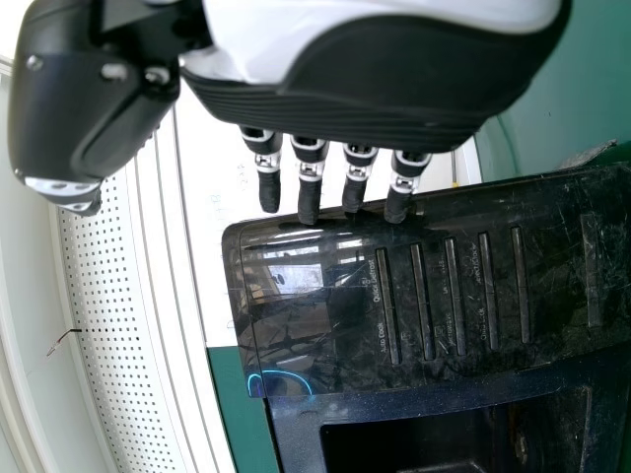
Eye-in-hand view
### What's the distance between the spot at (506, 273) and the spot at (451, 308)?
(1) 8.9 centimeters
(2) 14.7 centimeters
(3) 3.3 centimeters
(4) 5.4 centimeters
3

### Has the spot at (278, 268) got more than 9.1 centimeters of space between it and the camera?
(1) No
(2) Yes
2

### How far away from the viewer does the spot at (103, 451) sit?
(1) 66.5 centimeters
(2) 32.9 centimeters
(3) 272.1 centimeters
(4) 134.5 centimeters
1

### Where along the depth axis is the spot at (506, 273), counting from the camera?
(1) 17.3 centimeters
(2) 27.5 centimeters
1

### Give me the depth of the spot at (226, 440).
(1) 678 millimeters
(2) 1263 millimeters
1

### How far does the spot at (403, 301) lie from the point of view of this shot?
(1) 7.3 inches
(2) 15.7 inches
1

